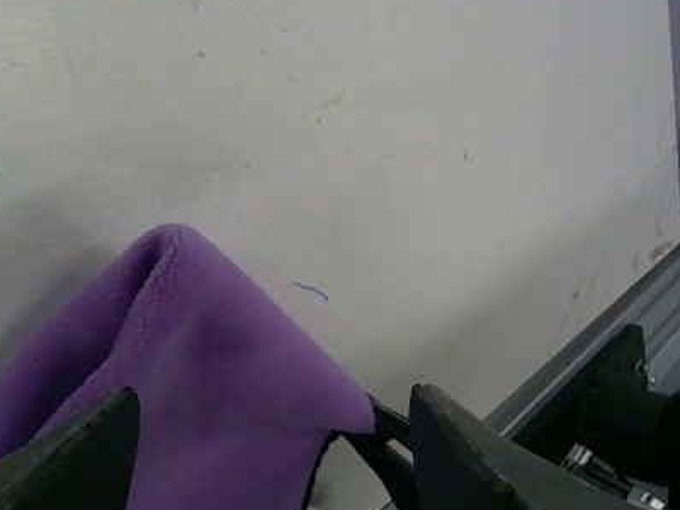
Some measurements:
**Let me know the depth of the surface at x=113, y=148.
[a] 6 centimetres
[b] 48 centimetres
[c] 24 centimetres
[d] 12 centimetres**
[c]

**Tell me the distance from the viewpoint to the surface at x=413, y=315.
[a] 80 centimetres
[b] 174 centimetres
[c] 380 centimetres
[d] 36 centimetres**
[d]

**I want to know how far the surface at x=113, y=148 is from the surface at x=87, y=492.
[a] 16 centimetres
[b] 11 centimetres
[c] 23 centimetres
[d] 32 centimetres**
[a]

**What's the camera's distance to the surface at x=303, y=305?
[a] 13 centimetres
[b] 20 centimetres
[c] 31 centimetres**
[c]

